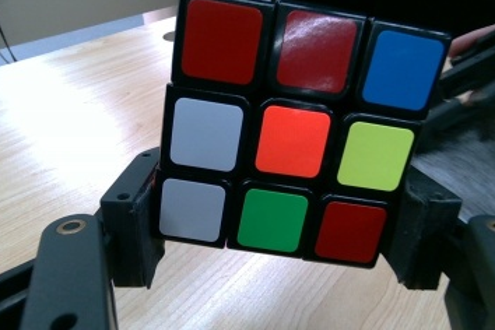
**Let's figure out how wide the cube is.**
around 1.7 cm

